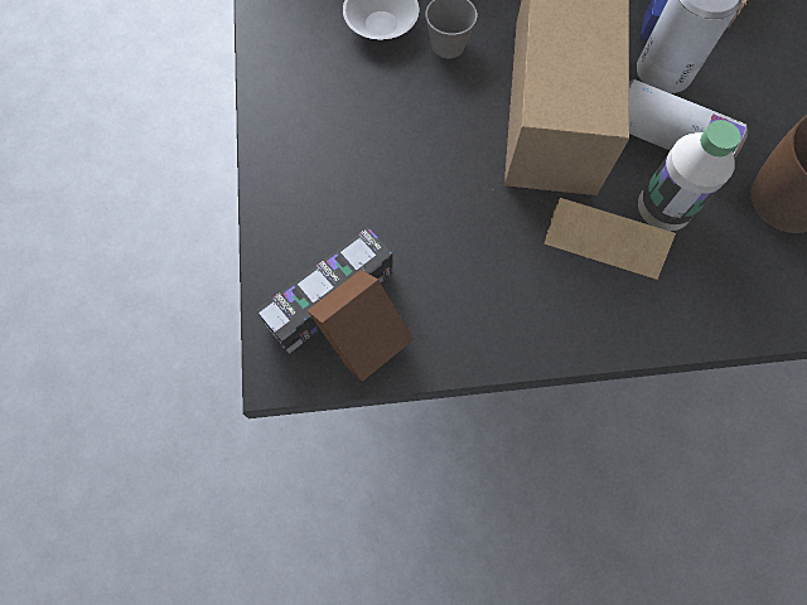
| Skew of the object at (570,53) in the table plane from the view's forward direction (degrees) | 6° |
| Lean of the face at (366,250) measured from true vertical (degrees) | 90° |
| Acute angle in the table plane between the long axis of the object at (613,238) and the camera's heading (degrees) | 72° |
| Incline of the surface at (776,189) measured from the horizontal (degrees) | 85° |
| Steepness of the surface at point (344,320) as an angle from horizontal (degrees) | 46° |
